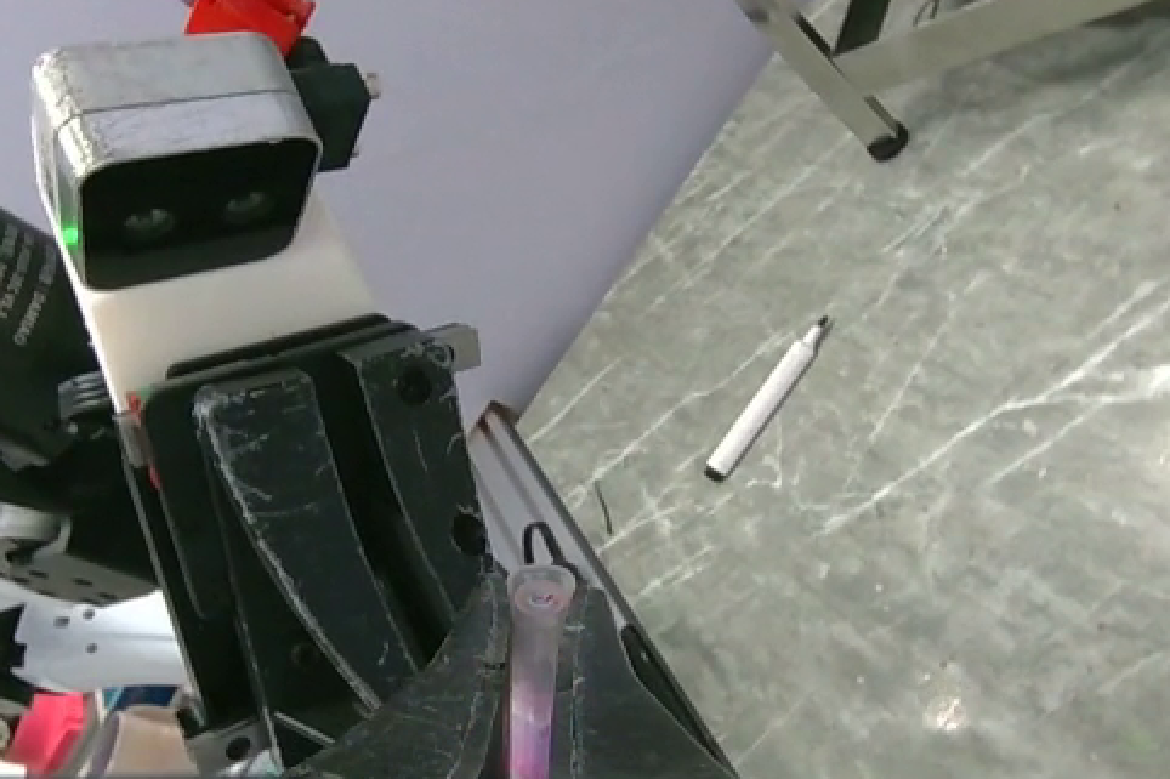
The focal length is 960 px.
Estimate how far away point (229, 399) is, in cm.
17.6
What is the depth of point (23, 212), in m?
0.58
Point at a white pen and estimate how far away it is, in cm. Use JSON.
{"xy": [792, 365], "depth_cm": 53.8}
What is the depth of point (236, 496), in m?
0.18
